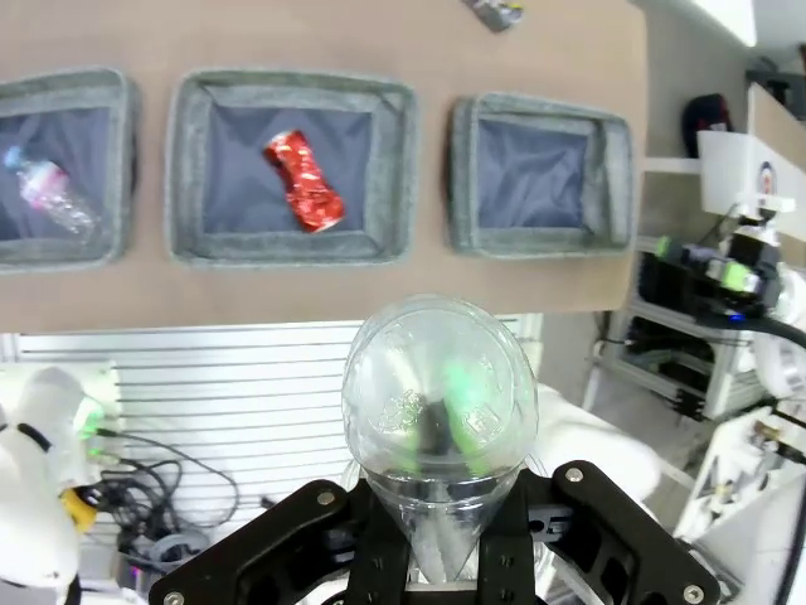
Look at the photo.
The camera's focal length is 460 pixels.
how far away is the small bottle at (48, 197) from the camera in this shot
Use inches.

I'd say 15.7 inches.

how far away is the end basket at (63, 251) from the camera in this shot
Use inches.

I'd say 17.9 inches.

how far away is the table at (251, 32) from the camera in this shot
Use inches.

I'd say 18.8 inches.

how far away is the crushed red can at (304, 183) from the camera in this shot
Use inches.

I'd say 20.2 inches.

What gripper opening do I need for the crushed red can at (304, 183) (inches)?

My estimate is 1.8 inches.

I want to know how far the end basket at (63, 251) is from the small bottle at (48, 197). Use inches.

Just about 3.2 inches.

